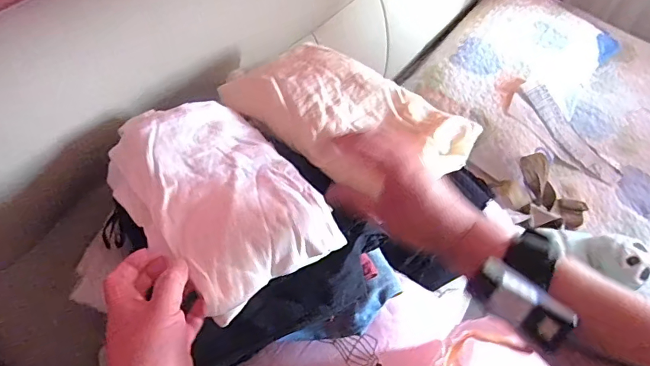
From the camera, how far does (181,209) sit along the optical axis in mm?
432

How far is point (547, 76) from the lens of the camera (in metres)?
1.209

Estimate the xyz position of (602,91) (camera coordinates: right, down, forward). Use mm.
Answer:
(818, -270, 1322)

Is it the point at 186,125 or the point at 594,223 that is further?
the point at 594,223

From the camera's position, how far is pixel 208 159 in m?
0.481

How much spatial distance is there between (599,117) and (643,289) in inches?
20.07

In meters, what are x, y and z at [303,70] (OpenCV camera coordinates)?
(-0.028, -0.144, 0.570)

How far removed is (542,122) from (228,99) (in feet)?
2.875

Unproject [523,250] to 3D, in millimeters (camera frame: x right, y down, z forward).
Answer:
(154, 52, 347)

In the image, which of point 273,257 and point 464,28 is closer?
point 273,257

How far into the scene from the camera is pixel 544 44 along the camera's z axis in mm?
1269

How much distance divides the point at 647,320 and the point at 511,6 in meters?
1.240

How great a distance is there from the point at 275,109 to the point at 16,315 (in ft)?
1.395

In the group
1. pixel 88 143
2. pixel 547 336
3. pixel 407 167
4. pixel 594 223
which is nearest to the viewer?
pixel 547 336

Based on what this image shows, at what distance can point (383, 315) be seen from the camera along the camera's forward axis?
561 mm

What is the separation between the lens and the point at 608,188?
3.604 ft

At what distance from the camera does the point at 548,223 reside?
3.064ft

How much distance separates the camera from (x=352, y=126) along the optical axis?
528 mm

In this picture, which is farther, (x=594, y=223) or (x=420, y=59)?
(x=420, y=59)

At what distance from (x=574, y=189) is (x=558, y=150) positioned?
108 mm

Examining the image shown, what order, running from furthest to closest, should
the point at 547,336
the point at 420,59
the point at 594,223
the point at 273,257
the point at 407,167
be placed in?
the point at 420,59 > the point at 594,223 > the point at 273,257 > the point at 407,167 > the point at 547,336

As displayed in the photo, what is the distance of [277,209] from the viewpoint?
437mm

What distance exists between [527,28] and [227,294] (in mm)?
1231
